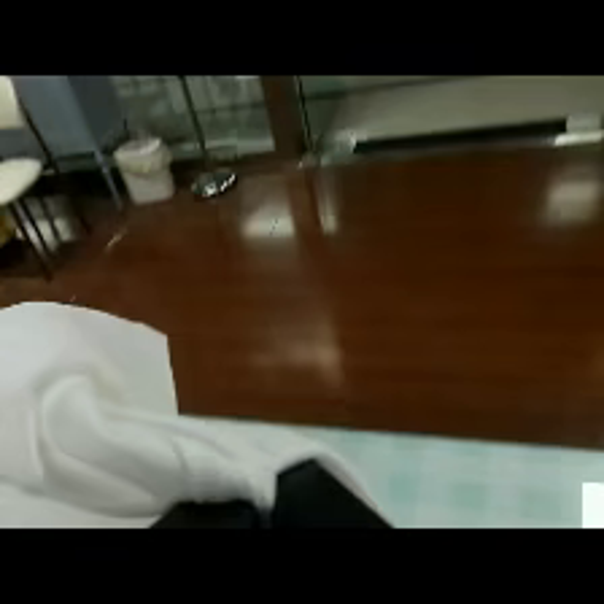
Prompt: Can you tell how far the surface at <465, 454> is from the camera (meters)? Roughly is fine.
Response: 0.77

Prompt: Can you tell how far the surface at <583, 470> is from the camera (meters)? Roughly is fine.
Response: 0.72

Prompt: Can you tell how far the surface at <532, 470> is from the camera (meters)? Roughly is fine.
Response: 0.73

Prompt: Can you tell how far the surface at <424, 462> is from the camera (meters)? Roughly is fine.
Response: 0.77

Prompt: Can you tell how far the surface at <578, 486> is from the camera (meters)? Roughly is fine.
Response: 0.71

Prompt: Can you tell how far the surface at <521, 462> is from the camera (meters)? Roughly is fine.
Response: 0.74

